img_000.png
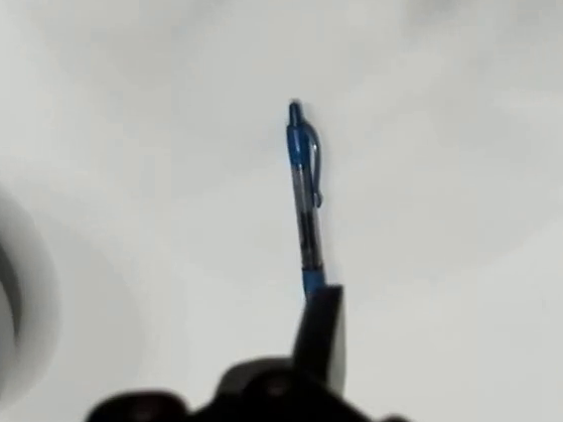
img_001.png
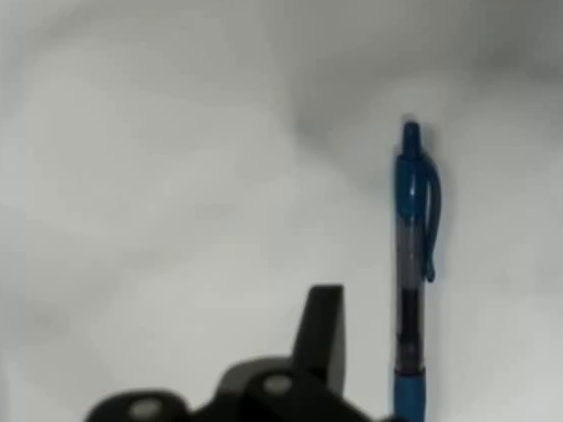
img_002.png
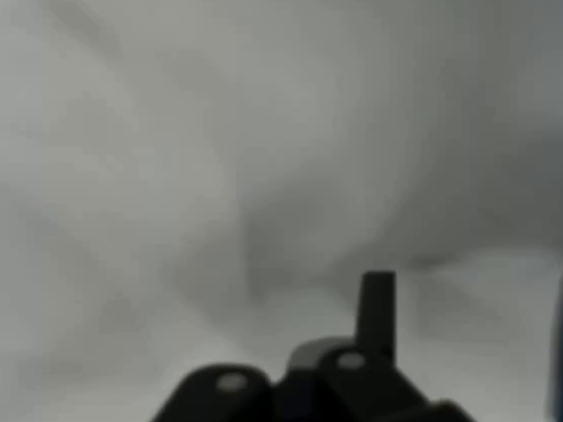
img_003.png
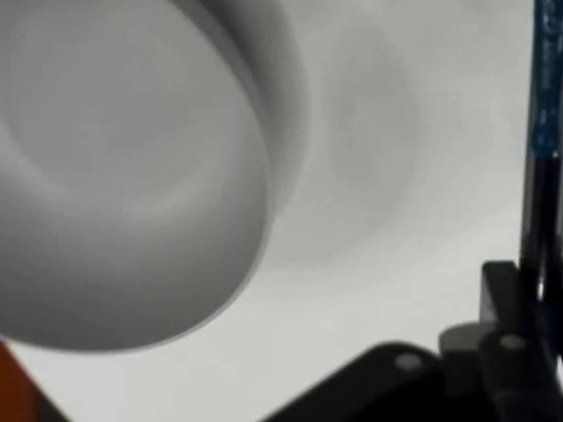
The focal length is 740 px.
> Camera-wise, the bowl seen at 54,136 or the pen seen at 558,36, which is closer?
the pen
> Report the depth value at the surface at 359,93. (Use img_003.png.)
approximately 31.3 centimeters
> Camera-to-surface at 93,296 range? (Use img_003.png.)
approximately 34.1 centimeters
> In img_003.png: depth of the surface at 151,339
approximately 32.2 centimeters
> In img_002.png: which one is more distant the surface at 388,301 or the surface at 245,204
the surface at 245,204
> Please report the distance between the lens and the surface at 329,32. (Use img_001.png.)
approximately 22.9 centimeters
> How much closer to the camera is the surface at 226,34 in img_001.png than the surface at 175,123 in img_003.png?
10.2 centimeters
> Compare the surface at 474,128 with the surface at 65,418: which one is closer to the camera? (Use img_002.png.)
the surface at 474,128
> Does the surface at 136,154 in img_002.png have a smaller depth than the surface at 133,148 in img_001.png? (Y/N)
Y
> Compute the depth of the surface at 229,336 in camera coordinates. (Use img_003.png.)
approximately 39.8 centimeters
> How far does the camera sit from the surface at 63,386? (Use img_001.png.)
approximately 28.9 centimeters
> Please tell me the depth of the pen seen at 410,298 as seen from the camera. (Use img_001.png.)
approximately 25.0 centimeters
